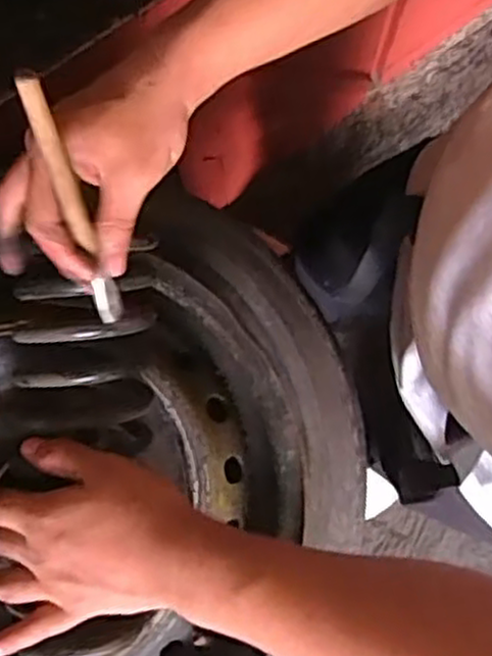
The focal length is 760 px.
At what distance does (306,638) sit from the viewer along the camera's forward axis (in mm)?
381

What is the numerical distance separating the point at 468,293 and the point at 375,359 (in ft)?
2.959

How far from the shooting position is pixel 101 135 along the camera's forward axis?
0.393m

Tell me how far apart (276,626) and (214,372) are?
0.232 meters

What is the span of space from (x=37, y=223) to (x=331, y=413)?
0.390m

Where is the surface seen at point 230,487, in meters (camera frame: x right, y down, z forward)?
(-0.011, 0.114, 0.563)

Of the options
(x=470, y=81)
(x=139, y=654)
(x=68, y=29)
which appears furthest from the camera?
(x=470, y=81)

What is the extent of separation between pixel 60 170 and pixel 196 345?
0.773ft

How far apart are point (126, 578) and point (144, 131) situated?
0.242 metres

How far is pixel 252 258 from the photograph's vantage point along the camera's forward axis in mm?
718

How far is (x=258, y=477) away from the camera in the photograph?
58.3cm

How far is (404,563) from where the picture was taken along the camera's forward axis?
40.9cm

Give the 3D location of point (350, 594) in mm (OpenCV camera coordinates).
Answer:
(51, 129, 386)

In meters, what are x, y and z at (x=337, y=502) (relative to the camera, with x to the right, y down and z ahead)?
(0.082, 0.155, 0.698)

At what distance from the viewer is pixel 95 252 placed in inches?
16.35

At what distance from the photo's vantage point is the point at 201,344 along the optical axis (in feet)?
1.944

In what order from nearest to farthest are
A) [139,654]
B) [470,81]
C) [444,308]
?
[444,308] < [139,654] < [470,81]

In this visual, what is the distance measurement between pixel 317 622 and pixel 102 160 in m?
0.255

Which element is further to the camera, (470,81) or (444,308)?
(470,81)

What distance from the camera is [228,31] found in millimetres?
397

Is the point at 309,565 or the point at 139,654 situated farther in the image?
the point at 139,654

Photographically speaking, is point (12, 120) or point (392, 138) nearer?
point (12, 120)

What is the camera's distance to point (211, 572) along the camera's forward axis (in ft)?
1.314
